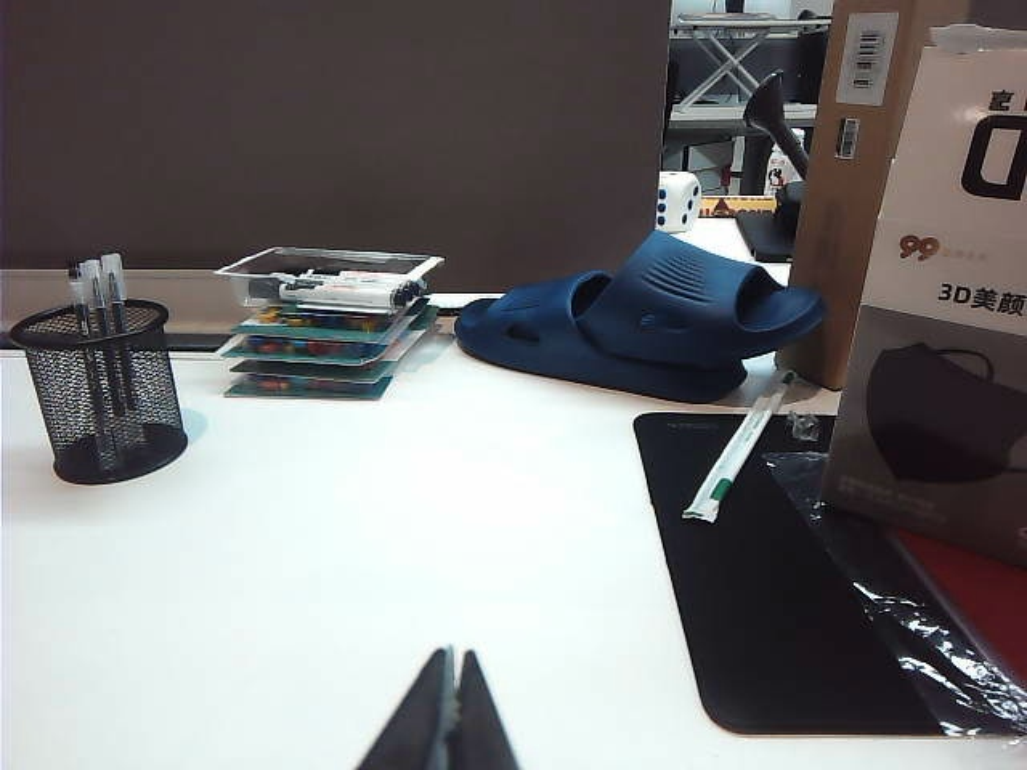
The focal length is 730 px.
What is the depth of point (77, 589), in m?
0.382
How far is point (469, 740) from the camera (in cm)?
8.2
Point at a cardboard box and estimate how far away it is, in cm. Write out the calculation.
Pixel: (928, 445)
Edge pixels: (925, 50), (925, 533)
Size in the image = 533 − 50 = 483 px
Physical size ≈ 24.8 cm
Depth = focal length × physical size / size in the image = 730 × 24.8 / 483 = 37.5 cm
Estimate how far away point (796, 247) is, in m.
0.617
